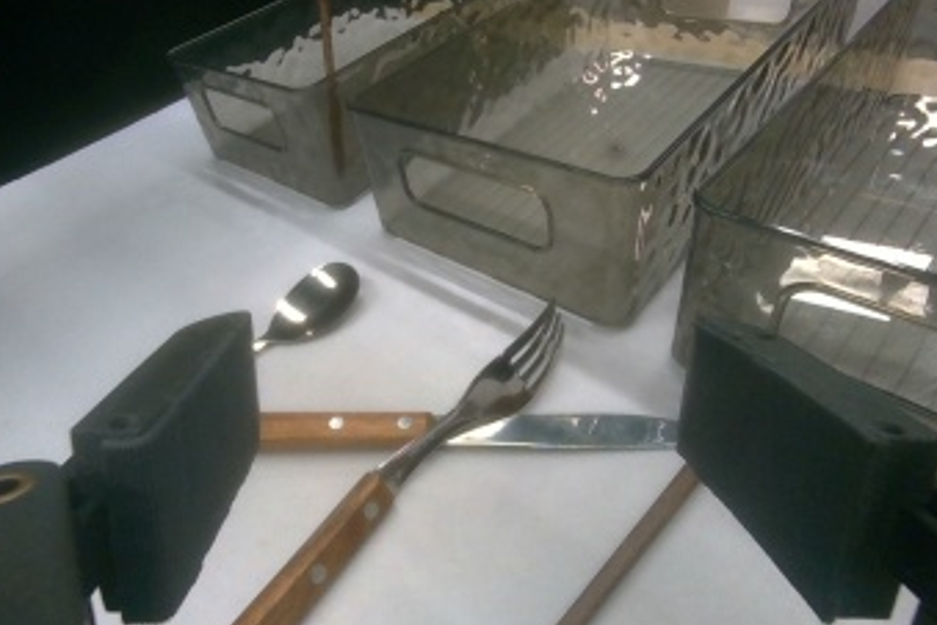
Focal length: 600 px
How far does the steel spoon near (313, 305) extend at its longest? About 5.2 cm
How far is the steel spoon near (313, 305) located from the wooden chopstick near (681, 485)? About 17.3 cm
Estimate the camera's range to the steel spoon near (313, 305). About 28.7 cm
